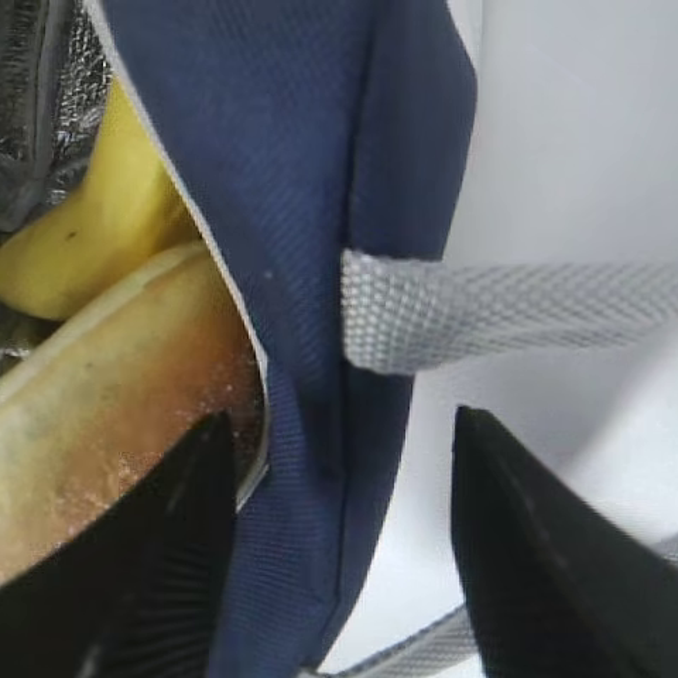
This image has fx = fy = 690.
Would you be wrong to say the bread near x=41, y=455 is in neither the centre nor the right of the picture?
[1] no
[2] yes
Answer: 1
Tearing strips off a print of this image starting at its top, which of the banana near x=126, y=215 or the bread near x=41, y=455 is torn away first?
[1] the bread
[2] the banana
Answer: 2
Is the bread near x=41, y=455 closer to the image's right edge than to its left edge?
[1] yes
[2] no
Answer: 2
